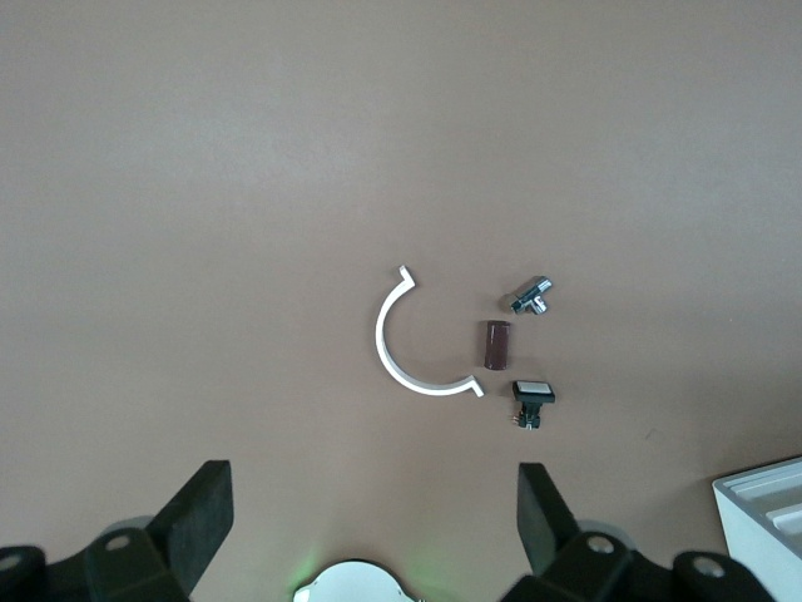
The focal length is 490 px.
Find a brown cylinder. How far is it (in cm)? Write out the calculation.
Position in the image: (496, 341)
Edge pixels: (495, 369), (498, 322)
Span in pixels = sqrt((498 - 495)**2 + (369 - 322)**2) = 47 px
Real span ~ 6.2 cm
Depth = focal length * real span / span in pixels = 490 * 6.2 / 47 = 64.6 cm
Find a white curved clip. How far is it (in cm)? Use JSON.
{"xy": [469, 383], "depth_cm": 63.8}
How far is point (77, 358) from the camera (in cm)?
67.5
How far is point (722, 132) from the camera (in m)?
0.591
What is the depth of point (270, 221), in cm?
63.0
